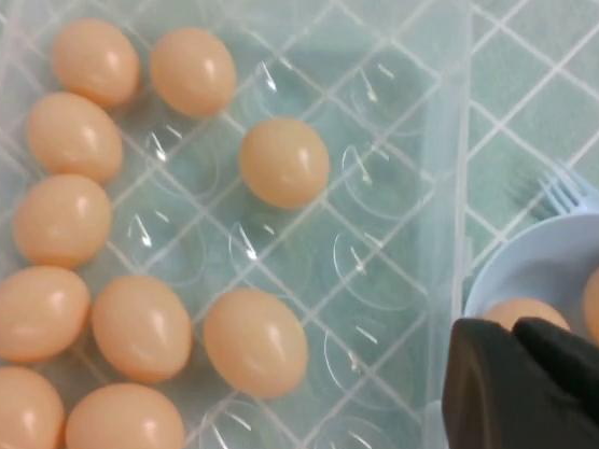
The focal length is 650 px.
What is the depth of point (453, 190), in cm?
34.7
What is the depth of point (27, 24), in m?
0.387
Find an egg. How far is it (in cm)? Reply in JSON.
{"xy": [255, 342], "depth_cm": 28.9}
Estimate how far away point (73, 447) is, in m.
0.287
